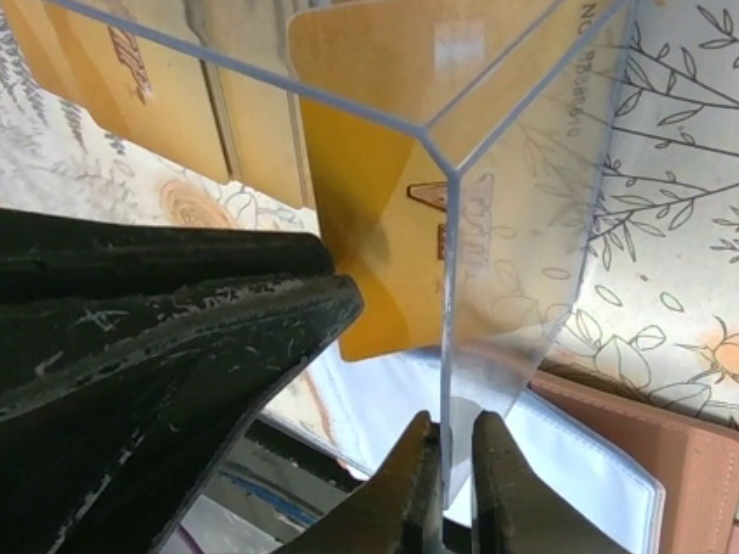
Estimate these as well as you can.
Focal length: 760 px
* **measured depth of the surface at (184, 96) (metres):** 0.21
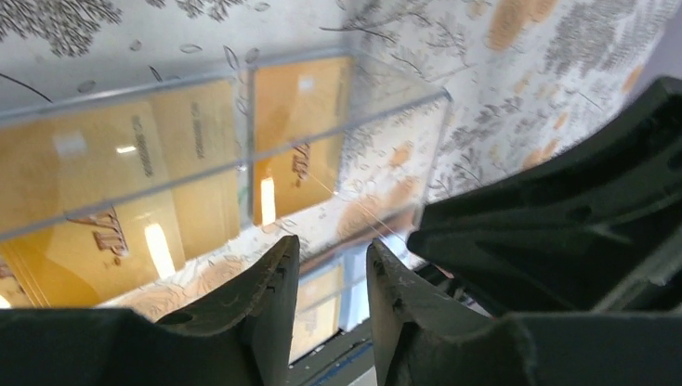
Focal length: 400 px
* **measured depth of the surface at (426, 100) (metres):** 0.26
